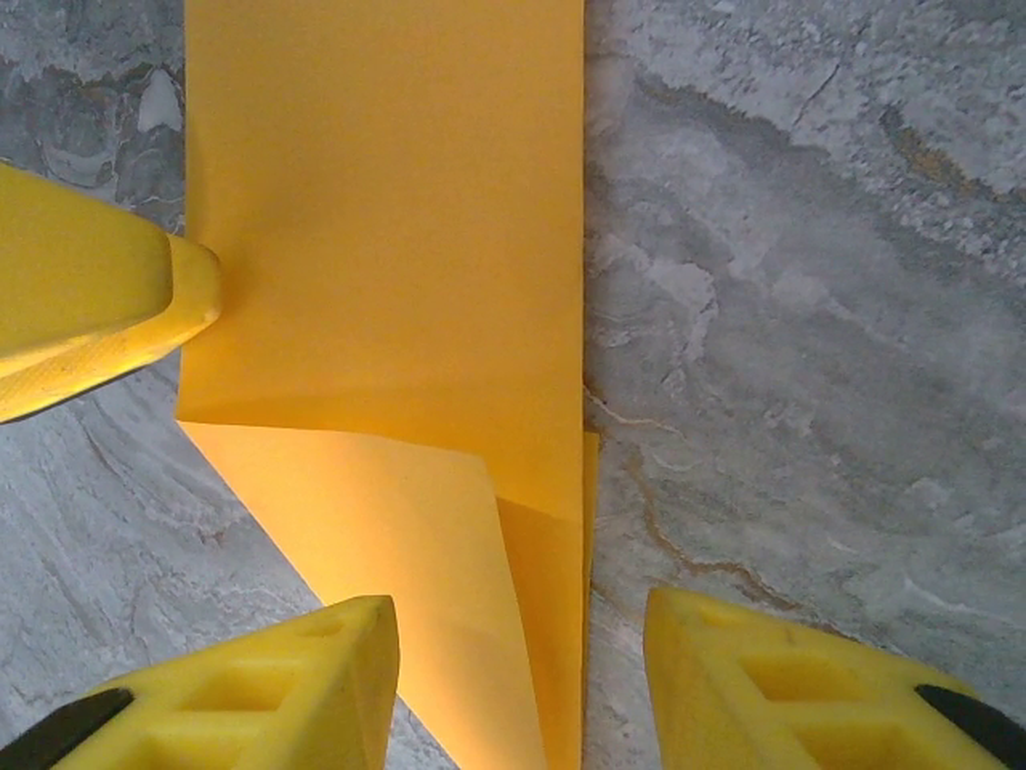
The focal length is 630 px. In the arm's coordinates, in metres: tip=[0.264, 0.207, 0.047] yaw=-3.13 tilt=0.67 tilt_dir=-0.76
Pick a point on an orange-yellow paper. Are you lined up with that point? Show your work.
Orange-yellow paper: at (382, 385)
Where the gripper would land, going straight down: (603, 568)
Gap right in the picture ≈ -0.047 m
Gap up in the picture ≈ 0.037 m
Picture right, in the arm's axes = (cos(yaw), sin(yaw)) = (cos(-3.13), sin(-3.13)) = (-1.000, -0.012)
Picture up, in the arm's axes = (-sin(yaw), cos(yaw)) = (0.012, -1.000)
Move = gap right × picture right + gap up × picture up = -0.047 × (-1.000, -0.012) + 0.037 × (0.012, -1.000) = (0.047, -0.036) m
Target = tip + move = (0.264, 0.207) + (0.047, -0.036) = (0.311, 0.171) m
Distance to move = √(0.047² + (-0.036)²) = 0.059 m
Lined up (within 0.02 m)? 0.059 ≥ 0.02, so no
